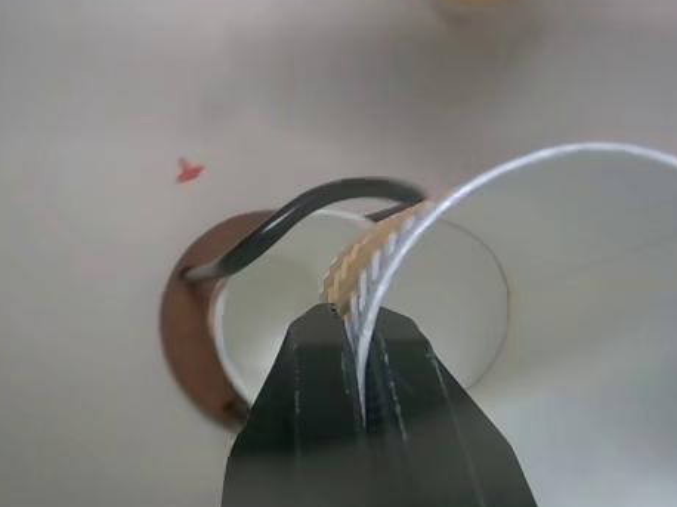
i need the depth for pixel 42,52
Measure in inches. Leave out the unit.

10.0

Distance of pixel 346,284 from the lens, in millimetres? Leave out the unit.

90

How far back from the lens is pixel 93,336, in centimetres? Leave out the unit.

25.1

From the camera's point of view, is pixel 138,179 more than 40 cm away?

no

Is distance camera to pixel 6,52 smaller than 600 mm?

yes

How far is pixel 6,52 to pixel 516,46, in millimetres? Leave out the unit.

271

